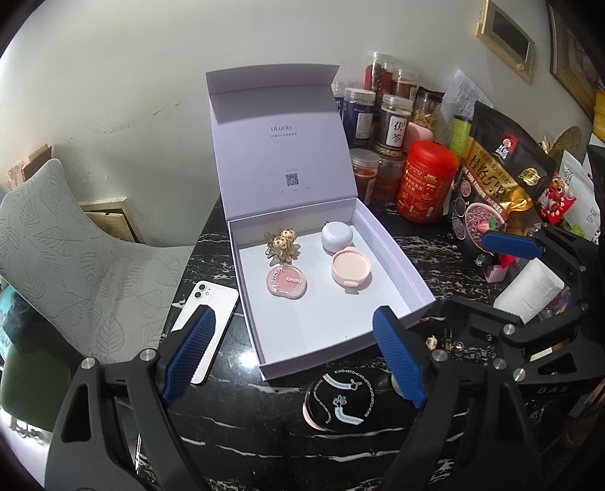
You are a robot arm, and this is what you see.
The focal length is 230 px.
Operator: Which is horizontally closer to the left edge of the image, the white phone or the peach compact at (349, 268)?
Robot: The white phone.
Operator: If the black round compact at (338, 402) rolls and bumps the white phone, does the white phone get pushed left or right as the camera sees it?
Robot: Left.
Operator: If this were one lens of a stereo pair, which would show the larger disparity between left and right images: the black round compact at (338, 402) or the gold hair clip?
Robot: The black round compact.
